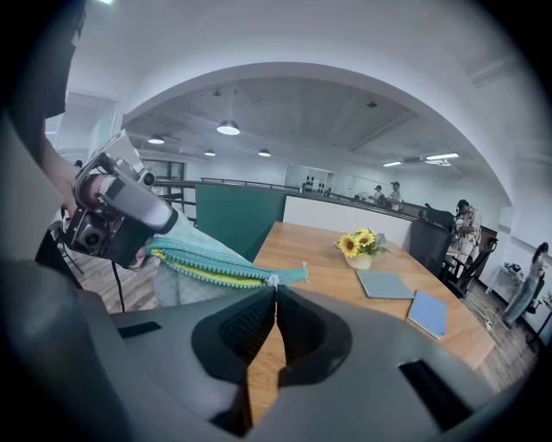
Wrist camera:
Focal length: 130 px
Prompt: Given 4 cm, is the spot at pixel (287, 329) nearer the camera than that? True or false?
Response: false

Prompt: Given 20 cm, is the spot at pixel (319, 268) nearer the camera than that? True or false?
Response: false

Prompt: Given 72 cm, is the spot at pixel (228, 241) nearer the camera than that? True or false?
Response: false

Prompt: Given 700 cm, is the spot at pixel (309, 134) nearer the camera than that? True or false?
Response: true

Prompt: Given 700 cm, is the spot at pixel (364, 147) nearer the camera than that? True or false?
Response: true

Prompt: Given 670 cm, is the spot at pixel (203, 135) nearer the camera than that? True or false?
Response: true

